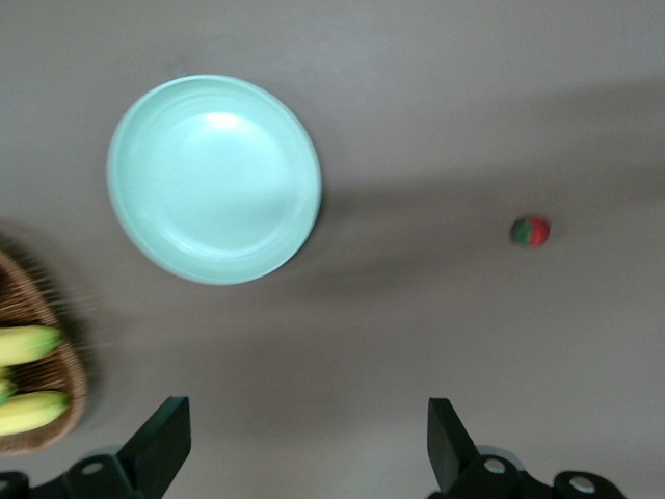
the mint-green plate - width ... 200 millimeters.
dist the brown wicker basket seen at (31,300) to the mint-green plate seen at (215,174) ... 251 millimeters.
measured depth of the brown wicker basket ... 434 millimeters.
